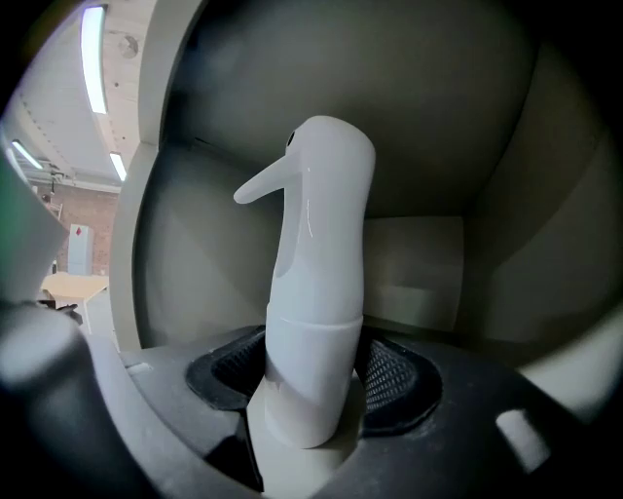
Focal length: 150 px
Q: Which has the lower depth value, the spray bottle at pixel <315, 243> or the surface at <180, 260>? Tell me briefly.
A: Looks like the spray bottle at pixel <315, 243>.
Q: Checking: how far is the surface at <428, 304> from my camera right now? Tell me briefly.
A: Close to 24.0 cm.
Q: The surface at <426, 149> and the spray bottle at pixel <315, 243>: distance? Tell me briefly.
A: ~13.3 cm
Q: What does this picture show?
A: A white spray bottle with a long trigger stands between black gripper pads in front of a grey, box-like compartment, with part of a lit room visible to the left.
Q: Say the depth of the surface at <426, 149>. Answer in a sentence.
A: That's 9.3 cm.
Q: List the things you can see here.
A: White spray bottle, black gripper pads, grey compartment, ceiling lights
